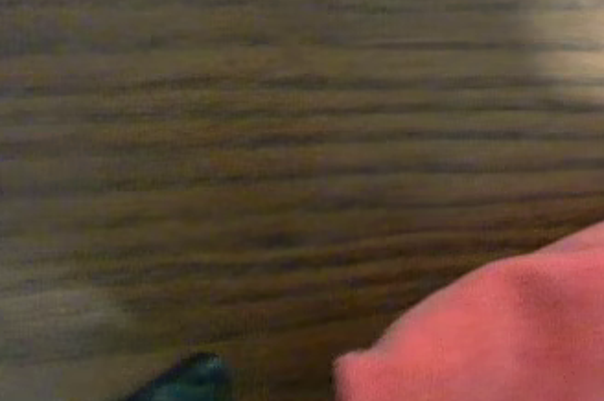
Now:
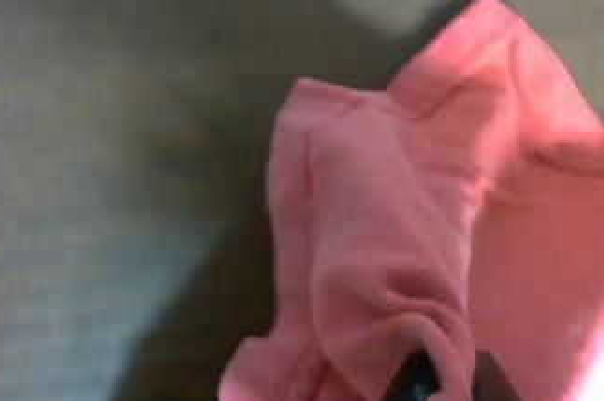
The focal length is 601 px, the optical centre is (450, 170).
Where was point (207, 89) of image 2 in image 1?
[354, 85]
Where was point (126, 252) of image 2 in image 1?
hidden
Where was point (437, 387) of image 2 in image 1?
on the gripper
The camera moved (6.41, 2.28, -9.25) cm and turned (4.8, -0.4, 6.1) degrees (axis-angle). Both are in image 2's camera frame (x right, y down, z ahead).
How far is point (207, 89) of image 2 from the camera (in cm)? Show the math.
Match in image 1: (354, 85)
Lens distortion: small
Without the rotation = (354, 85) rotated by (-4.8, 0.4, -6.1) degrees = (353, 146)
Parallax in x = 353 − 207 = 146 px
Pixels from centre = 353 − 450 = -97 px
Depth = (focal length × move right − pixels from centre × move ahead) / parallax = (601 × 6.41 − (-97) × (-9.25)) / 146 = (3852.41 − 897.25) / 146 = 2955.16 / 146 = 20.2 cm
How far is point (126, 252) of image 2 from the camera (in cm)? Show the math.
Match in image 1: hidden, so can't triangulate
Estimated depth ≈ 19.2 cm
